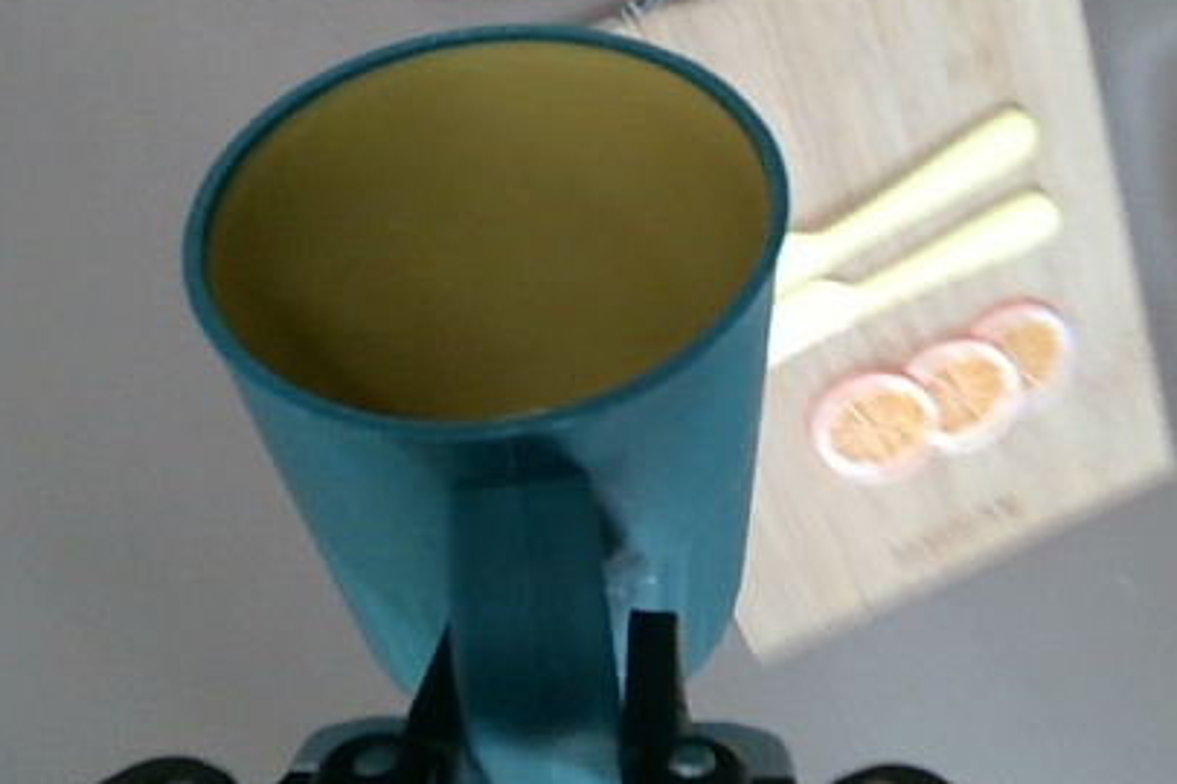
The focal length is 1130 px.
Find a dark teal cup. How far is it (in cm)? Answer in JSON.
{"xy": [483, 259], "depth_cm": 21.2}
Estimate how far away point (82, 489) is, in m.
0.483
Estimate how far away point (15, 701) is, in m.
0.520
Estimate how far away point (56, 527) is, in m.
0.488
